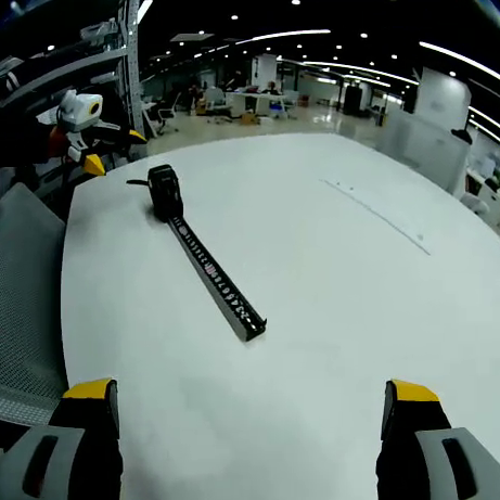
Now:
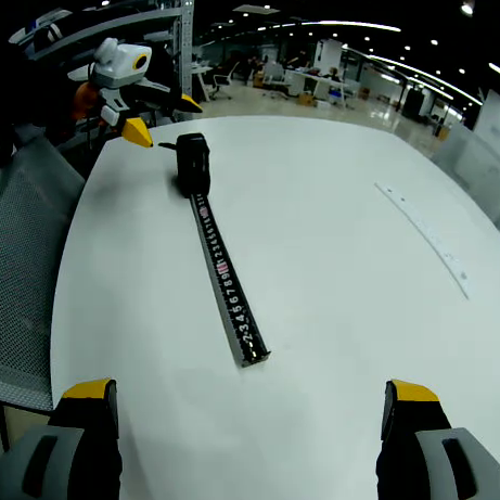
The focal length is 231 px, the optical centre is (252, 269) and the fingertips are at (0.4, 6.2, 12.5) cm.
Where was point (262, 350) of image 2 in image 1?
[260, 321]
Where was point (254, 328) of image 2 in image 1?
[248, 307]
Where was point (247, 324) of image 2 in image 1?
[242, 306]
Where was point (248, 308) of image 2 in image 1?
[240, 293]
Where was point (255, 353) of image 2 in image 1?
[254, 325]
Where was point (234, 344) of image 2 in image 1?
[235, 323]
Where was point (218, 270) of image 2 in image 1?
[207, 271]
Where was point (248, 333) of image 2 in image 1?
[245, 312]
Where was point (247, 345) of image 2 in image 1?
[246, 321]
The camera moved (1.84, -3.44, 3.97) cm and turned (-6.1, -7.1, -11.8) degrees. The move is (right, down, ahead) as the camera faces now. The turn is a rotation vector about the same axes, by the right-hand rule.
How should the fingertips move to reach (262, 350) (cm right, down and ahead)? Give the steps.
Same point in image 1: (260, 321)
Lens distortion: small
Corrected for the turn = (260, 321) rotated by (6.1, 7.1, 11.8) degrees = (280, 300)
Parallax in y = 300 - 350 = -50 px
Pixels from centre = 300 - 269 = 31 px
Depth = (focal length * move down - pixels from centre * move ahead) / parallax = (231 * (-3.44) - 31 * 3.97) / (-50) = (-794.64 - 123.07) / (-50) = -917.71 / (-50) = 18.4 cm
Right of the camera: about 0.9 cm
Down from the camera: about 6.8 cm
From the fingertips = (right, down, depth) - fingertips = (0.9, 6.8, 18.4) - (0.4, 6.2, 12.5) = (0.5, 0.6, 5.9) cm
Would the fingertips close on that exact spot? no
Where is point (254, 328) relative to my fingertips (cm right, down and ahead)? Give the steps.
Same point in image 1: (248, 307)
Lens distortion: small
Corrected for the turn = (248, 307) rotated by (6.1, 7.1, 11.8) degrees = (271, 284)
Parallax in y = 284 - 328 = -44 px
Pixels from centre = 284 - 269 = 15 px
Depth = (focal length * move down - pixels from centre * move ahead) / parallax = (231 * (-3.44) - 15 * 3.97) / (-44) = (-794.64 - 59.55) / (-44) = -854.19 / (-44) = 19.4 cm
Right of the camera = (x - centre x) * depth / focal length = (254 - 252) * 19.4 / 231 = 0.2 cm
Down from the camera = (y - centre y) * depth / focal length = (328 - 269) * 19.4 / 231 = 5.0 cm
From the fingertips = (right, down, depth) - fingertips = (0.2, 5.0, 19.4) - (0.4, 6.2, 12.5) = (-0.2, -1.2, 6.9) cm
Would the fingertips close on that exact spot? no
